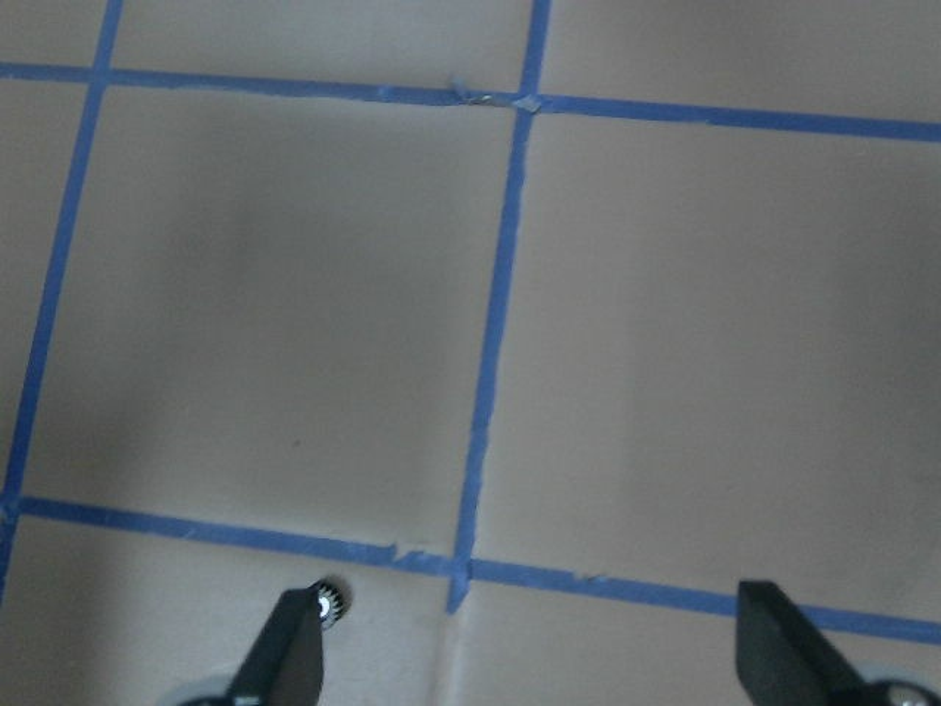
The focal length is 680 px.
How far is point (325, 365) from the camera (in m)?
0.35
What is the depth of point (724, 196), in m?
0.35
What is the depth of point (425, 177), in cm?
36.2
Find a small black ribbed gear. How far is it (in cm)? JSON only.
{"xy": [331, 599], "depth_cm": 33.3}
